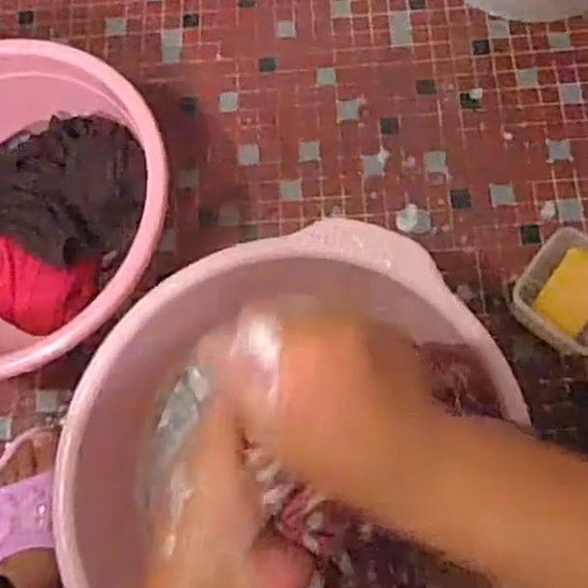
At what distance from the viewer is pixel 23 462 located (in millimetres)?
778

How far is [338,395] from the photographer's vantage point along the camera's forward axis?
0.328 m

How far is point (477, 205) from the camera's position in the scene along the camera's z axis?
0.809 meters

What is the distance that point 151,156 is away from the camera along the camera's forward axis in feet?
2.345

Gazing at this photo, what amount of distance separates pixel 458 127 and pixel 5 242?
52.4 centimetres

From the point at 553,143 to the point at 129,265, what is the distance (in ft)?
1.626

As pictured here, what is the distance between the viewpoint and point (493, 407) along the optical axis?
58.4 centimetres

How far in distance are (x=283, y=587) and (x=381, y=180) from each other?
55.7 cm

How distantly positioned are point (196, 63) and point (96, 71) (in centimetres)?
18.2

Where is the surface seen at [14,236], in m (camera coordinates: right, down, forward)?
(-0.295, -0.068, 0.793)

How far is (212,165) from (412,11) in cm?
32.2

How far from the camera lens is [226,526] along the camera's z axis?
33.7 centimetres

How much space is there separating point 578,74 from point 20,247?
2.197ft

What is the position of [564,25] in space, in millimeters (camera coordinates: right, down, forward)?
(337, -335, 833)

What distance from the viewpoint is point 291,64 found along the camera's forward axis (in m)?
0.874

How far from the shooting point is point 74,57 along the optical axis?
74.7 centimetres

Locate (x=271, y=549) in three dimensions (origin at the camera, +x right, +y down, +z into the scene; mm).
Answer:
(-8, 112, 353)

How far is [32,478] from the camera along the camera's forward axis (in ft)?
2.452
